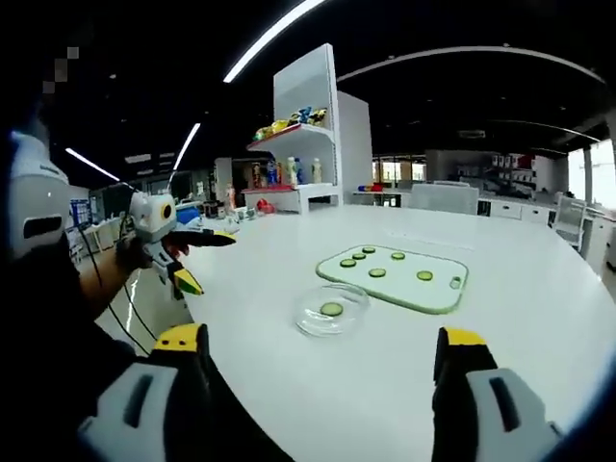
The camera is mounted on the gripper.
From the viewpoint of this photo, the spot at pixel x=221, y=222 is 1122 mm away.
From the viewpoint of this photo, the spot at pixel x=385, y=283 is 333 mm away.
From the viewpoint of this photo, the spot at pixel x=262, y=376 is 165 mm away.
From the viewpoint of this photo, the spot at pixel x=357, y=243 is 576 mm away.
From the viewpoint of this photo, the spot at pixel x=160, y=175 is 5012 mm away.
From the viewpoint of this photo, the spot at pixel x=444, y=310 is 237 mm away.
